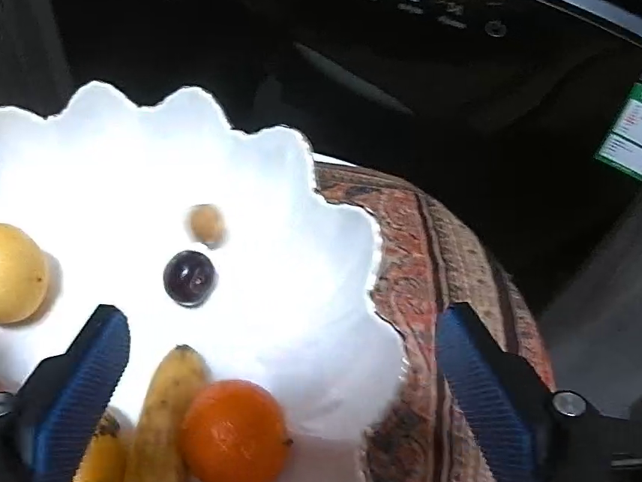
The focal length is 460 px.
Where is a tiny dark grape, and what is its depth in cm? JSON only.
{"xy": [190, 276], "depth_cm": 22.6}
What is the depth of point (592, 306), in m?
0.352
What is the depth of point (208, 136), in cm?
25.0
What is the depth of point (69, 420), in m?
0.075
